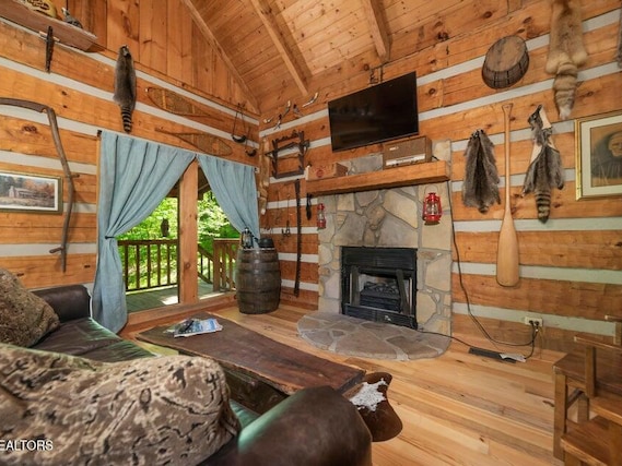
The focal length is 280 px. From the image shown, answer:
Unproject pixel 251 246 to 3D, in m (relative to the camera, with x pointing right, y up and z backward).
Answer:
(-0.81, -0.18, -3.76)

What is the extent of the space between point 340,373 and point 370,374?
2.92 ft

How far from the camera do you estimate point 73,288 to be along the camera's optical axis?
204 cm

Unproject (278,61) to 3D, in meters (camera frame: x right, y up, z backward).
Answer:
(-0.44, 2.27, -3.65)

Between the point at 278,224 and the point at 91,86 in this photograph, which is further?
the point at 278,224

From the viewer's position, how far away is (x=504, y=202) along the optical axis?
2.38 metres

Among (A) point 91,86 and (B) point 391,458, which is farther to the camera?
(A) point 91,86

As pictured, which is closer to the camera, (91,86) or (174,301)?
(91,86)

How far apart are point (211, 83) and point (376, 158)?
8.03ft

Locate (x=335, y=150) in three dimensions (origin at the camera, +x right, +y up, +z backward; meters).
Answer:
(0.29, 1.01, -3.38)

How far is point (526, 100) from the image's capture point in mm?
2295

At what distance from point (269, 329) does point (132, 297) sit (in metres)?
2.63

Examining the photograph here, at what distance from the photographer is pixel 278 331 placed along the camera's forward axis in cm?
281

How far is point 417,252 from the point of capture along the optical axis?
9.03ft

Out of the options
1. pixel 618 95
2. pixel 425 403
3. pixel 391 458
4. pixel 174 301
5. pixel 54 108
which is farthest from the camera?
pixel 174 301

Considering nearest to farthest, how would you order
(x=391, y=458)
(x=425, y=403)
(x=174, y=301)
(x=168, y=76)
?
(x=391, y=458)
(x=425, y=403)
(x=168, y=76)
(x=174, y=301)

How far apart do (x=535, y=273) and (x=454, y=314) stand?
2.38ft

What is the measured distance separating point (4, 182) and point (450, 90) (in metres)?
3.95

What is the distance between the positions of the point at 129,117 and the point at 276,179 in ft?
6.12

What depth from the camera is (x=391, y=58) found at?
2987mm

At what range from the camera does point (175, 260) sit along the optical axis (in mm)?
5055

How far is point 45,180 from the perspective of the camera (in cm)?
236

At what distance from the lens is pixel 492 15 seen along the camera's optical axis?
244 centimetres
